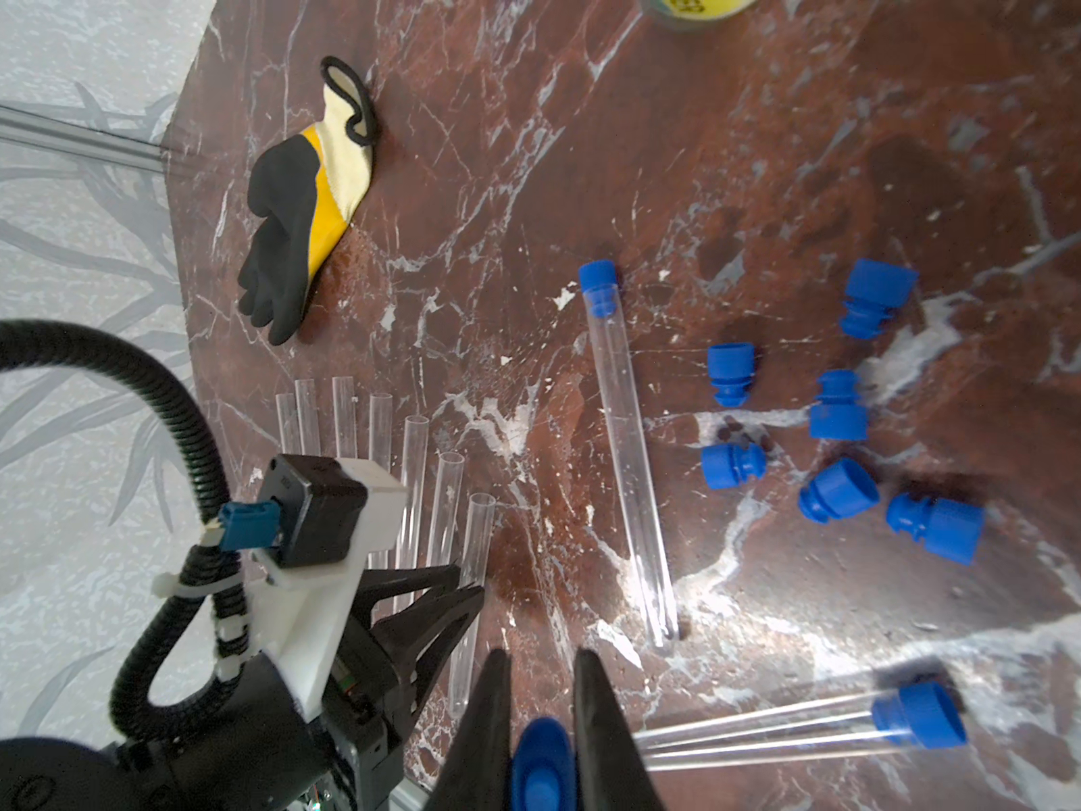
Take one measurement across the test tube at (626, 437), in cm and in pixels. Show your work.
Physical span ~ 16.1 cm
Opposite edges: (595, 262), (665, 647)
Span in pixels = sqrt((665 - 595)**2 + (647 - 262)**2) = 391 px
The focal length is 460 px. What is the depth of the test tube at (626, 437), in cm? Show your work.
Distance = focal length * physical span / span in pixels = 460 * 16.1 / 391 = 18.9 cm
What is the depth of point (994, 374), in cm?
12.8
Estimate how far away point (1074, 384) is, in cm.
11.9
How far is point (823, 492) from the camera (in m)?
0.145
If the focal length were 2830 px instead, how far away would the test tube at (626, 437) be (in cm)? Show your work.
Distance = focal length * physical span / span in pixels = 2830 * 16.1 / 391 = 116.5 cm
